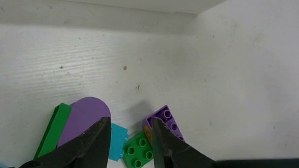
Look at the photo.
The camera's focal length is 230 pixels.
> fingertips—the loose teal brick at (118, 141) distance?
0.070 meters
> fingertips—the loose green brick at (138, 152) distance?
0.106 meters
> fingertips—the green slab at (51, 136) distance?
0.079 meters
